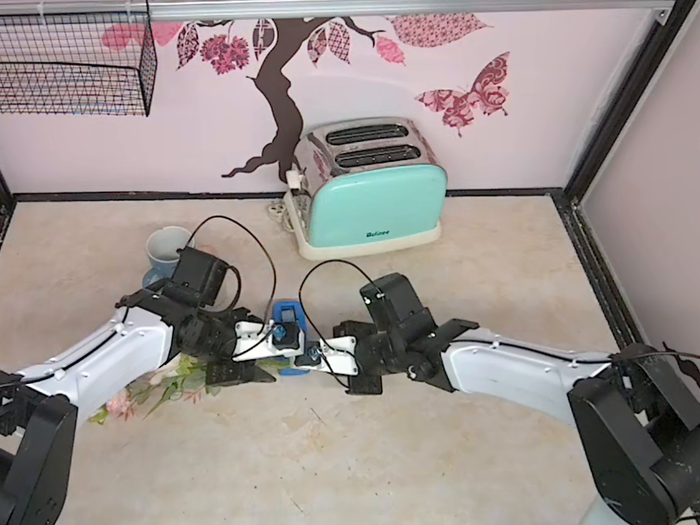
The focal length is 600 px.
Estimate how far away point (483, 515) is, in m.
0.843
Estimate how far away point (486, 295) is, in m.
1.080
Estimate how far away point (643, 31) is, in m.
1.017
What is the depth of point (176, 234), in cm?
103.7
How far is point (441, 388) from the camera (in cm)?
68.8
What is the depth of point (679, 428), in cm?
50.1
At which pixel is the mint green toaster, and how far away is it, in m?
(375, 186), 1.010 m
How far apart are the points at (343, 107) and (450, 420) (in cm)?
59.0
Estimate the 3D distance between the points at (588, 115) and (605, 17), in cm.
21.0
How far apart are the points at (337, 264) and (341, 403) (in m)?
0.277
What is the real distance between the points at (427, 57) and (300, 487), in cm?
74.6
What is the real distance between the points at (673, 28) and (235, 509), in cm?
100.9
